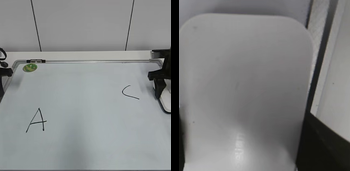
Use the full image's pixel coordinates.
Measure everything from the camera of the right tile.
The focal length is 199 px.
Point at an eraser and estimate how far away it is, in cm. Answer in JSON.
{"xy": [245, 59], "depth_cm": 8.7}
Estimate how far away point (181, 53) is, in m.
0.088
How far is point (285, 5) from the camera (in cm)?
11.1
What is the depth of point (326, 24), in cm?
11.9
